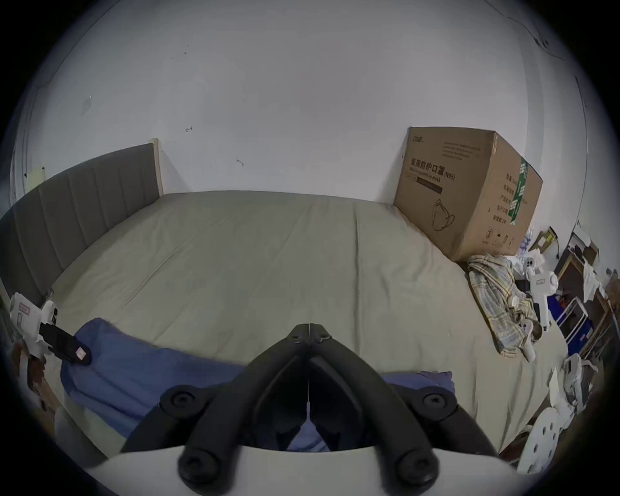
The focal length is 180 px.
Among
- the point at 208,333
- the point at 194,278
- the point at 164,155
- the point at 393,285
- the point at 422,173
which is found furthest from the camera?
the point at 164,155

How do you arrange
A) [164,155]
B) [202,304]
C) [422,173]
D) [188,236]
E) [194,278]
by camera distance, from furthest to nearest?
1. [164,155]
2. [422,173]
3. [188,236]
4. [194,278]
5. [202,304]

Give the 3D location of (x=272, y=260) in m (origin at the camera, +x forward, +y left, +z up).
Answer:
(0.450, 0.095, -0.029)

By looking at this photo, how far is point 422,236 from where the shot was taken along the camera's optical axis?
2.234 feet

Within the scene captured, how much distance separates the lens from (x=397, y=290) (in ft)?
1.296

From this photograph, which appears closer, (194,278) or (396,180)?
(194,278)

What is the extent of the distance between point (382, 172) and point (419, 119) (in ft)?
1.346

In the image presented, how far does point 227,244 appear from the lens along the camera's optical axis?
490mm

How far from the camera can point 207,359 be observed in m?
0.218

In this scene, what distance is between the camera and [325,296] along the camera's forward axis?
1.203ft

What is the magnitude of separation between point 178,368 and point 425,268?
0.620 m

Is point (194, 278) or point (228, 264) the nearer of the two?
point (194, 278)

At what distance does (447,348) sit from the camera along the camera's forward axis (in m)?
0.259

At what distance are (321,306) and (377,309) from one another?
0.381ft

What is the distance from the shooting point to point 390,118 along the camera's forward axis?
771mm

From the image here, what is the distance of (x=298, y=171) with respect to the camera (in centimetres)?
94.0

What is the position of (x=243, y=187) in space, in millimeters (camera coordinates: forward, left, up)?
(974, 384, 348)

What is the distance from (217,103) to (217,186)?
49.2 centimetres

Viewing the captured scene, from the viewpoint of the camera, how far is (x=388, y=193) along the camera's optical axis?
3.327 feet

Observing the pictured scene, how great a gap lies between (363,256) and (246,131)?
2.818 feet

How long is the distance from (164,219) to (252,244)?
471 millimetres

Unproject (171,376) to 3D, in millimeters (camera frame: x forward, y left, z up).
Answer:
(163, 190, -176)
